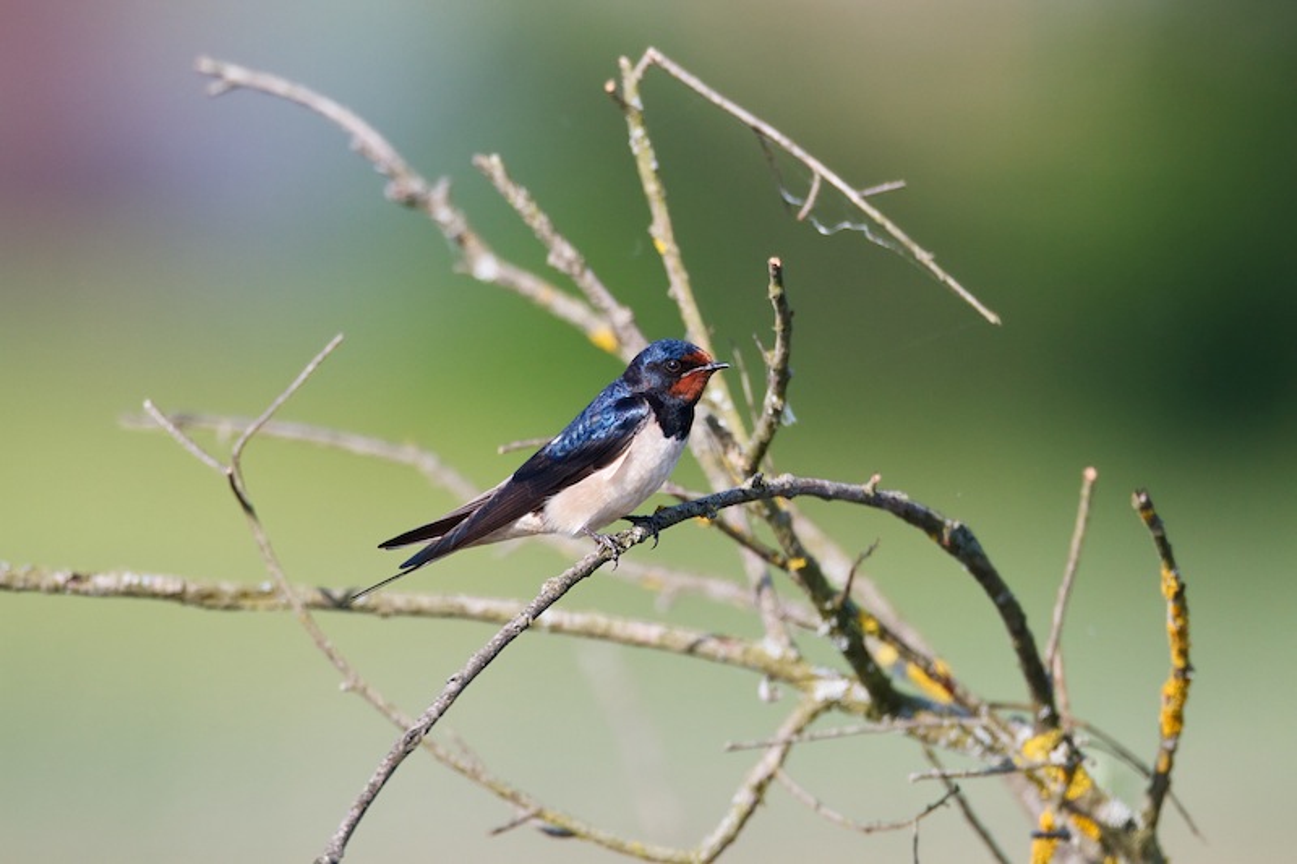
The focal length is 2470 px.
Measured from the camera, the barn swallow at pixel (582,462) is 92 cm away.
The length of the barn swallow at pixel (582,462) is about 16 cm.
